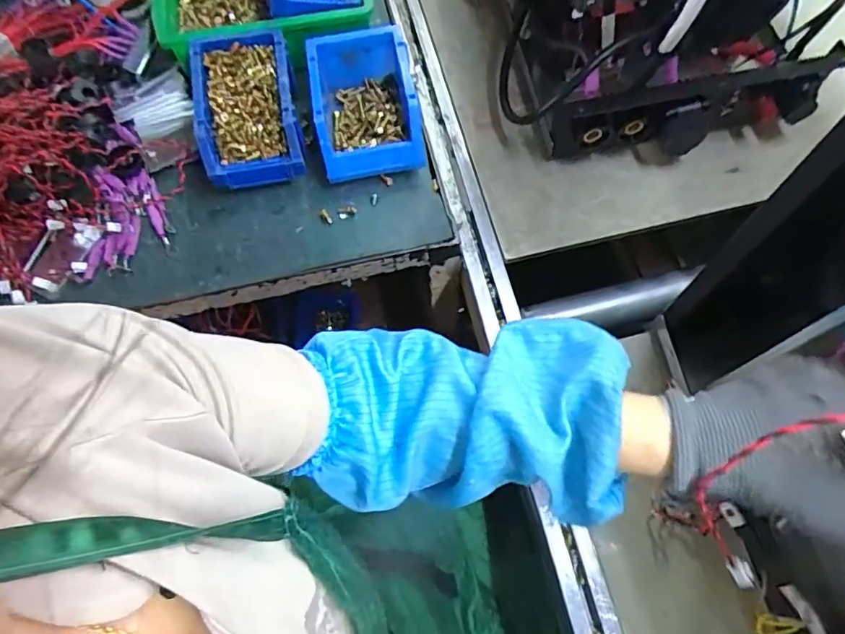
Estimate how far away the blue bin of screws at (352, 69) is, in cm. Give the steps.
Edges: (352, 31), (378, 175)
Actual size ≈ 16.4 cm
Size in the image = √((378 − 352)² + (175 − 31)²) = 146 px
Focal length ≈ 530 px
Distance from the camera = focal length × actual size / size in the image = 530 × 16.4 / 146 = 59.5 cm
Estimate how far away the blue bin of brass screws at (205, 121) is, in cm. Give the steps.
Edges: (235, 35), (258, 186)
Actual size ≈ 17.2 cm
Size in the image = √((258 − 235)² + (186 − 35)²) = 153 px
Distance from the camera = focal length × actual size / size in the image = 530 × 17.2 / 153 = 59.6 cm
